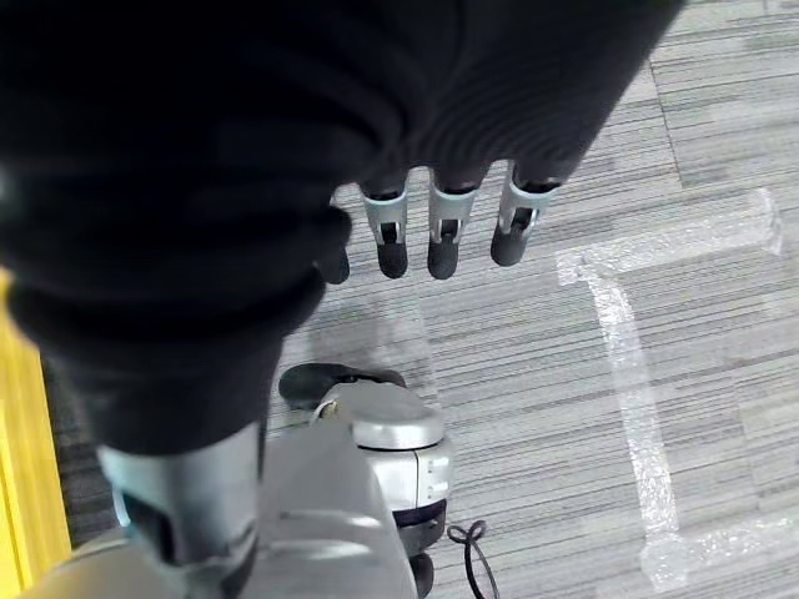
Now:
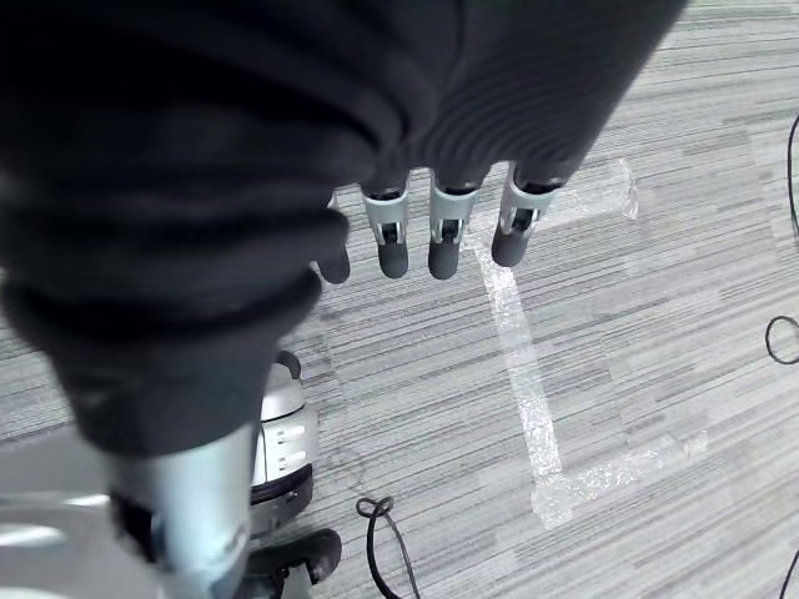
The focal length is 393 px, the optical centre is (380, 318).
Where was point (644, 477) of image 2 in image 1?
[777, 548]
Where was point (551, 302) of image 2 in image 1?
[675, 342]
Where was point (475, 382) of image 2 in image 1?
[582, 420]
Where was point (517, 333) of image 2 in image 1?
[633, 372]
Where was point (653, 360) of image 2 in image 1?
[795, 415]
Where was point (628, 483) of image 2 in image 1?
[757, 553]
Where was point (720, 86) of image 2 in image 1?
out of view
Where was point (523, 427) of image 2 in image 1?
[636, 476]
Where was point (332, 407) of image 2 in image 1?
hidden
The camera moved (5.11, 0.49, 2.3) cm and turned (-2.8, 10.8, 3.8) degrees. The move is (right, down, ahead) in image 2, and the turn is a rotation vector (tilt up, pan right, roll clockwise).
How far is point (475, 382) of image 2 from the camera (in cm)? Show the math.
In image 1: (582, 420)
Lens distortion: small
Corrected for the turn = (582, 420) rotated by (2.8, -10.8, -3.8) degrees = (499, 383)
Shift in x = 499 - 475 = 24 px
Pixels from centre = 499 - 380 = 119 px
Depth = (focal length * move right - pixels from centre * move ahead) / shift = (393 * 5.11 - 119 * 2.3) / 24 = (2008.23 - 273.7) / 24 = 1734.53 / 24 = 72.3 cm
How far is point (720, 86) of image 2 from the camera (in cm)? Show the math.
In image 1: out of view, so can't triangulate
Estimated depth: about 83.7 cm
